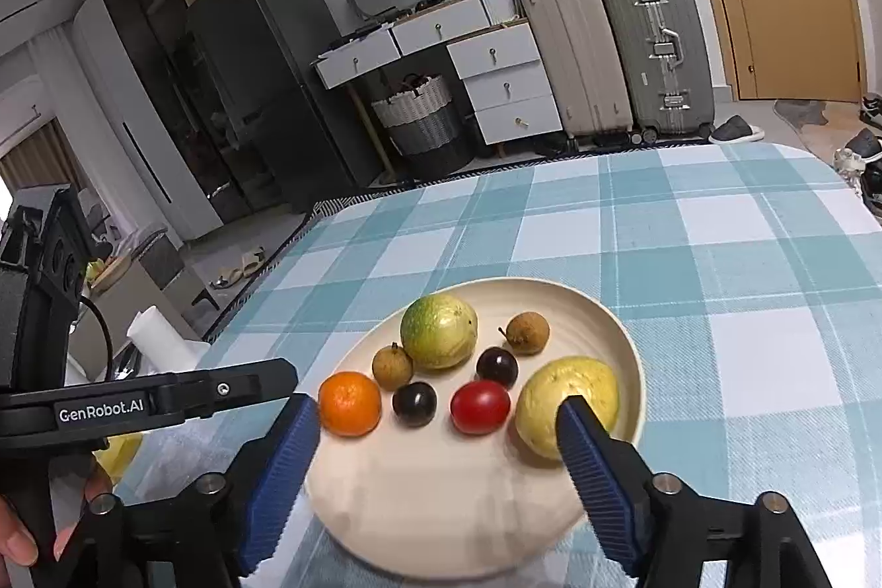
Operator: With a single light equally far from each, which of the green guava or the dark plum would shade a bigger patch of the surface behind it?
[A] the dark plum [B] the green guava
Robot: [B] the green guava
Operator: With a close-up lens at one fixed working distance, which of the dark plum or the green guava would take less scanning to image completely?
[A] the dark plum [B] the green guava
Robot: [A] the dark plum
